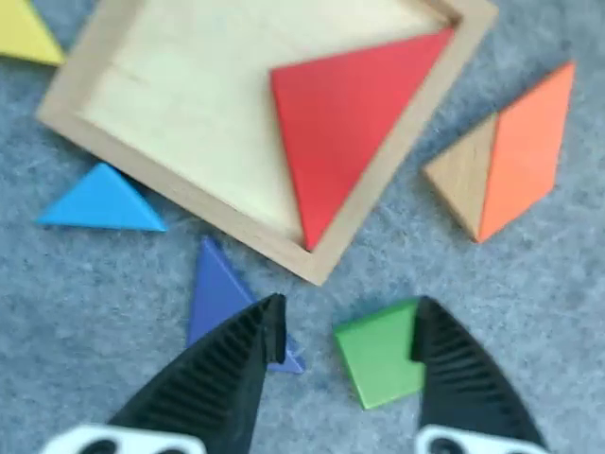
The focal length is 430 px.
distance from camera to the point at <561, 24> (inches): 6.3
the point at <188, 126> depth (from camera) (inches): 6.2
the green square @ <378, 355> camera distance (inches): 6.4
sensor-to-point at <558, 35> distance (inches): 6.4
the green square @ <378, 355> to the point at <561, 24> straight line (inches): 5.6
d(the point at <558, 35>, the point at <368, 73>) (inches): 3.0
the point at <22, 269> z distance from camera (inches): 6.5
